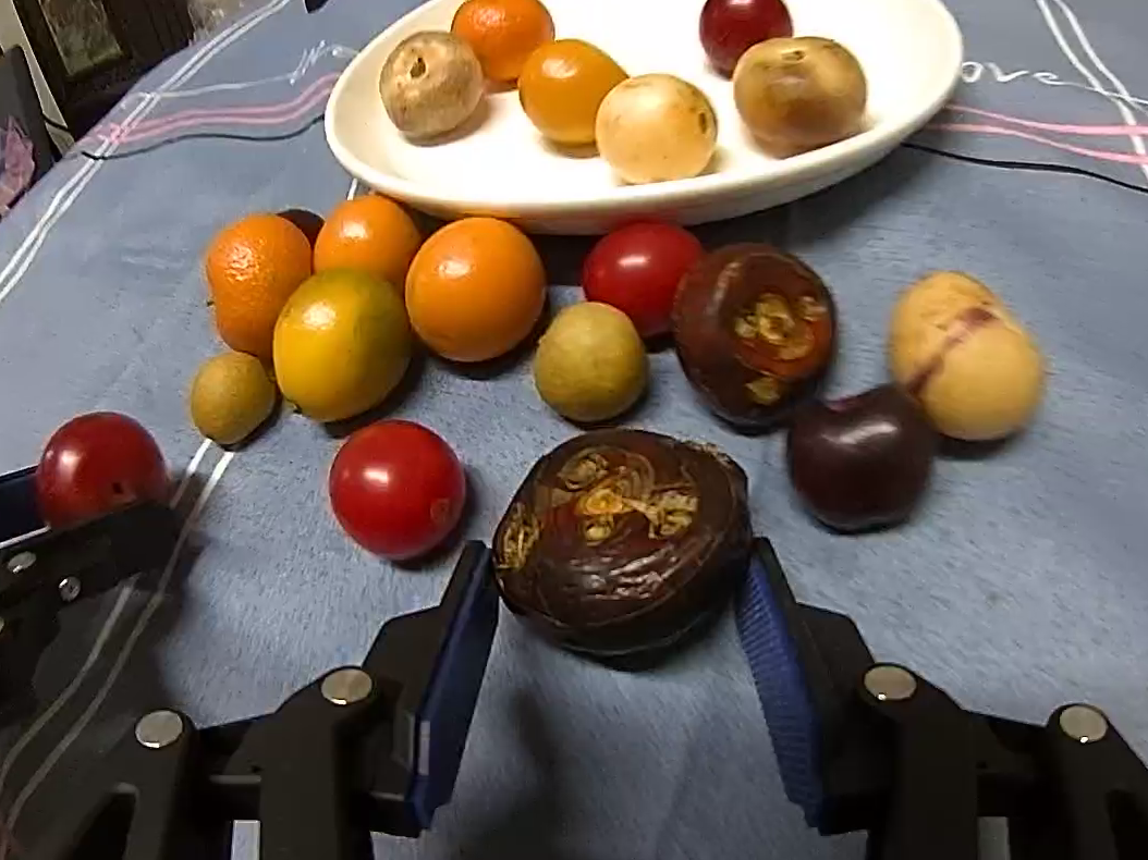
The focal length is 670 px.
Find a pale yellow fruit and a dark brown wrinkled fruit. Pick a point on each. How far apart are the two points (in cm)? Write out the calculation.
Pale yellow fruit: pixel (966, 363), depth ≈ 12.3 cm
Dark brown wrinkled fruit: pixel (621, 540), depth ≈ 10.5 cm
Gap in the image plane ≈ 7.6 cm
Depth gap = 12.3 - 10.5 = 1.8 cm
Straight-line distance = sqrt(gap in the image plane^2 + depth gap^2) = sqrt(7.6^2 + 1.8^2) = 7.8 cm
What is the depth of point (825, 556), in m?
0.131
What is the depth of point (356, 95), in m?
0.250
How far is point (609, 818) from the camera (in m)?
0.105
